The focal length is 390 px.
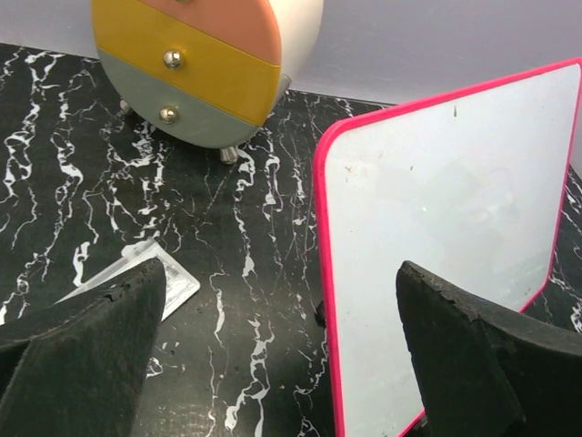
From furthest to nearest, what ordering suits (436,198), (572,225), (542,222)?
(572,225), (542,222), (436,198)

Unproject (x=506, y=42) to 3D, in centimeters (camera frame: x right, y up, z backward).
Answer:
(39.1, 31.9, -71.5)

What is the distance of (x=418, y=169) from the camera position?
276mm

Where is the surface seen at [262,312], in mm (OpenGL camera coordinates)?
(-31, -102, -424)

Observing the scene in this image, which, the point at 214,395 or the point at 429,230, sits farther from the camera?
the point at 214,395

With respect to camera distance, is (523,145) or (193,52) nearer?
(523,145)

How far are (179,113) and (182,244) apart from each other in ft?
0.534

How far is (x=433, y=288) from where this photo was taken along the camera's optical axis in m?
0.111

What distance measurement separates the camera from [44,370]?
7.3cm

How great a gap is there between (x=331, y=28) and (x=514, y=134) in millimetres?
387

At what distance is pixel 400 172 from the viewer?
0.263 m

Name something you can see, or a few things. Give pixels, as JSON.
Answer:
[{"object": "small white printed card", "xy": [172, 279]}]

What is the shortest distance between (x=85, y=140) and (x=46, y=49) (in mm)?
198

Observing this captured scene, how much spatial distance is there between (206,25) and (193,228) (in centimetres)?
21.9

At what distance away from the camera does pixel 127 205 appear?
0.455 metres

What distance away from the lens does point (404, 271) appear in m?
0.137

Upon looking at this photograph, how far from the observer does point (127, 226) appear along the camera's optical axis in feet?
1.439

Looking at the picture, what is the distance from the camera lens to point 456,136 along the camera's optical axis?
0.983 feet
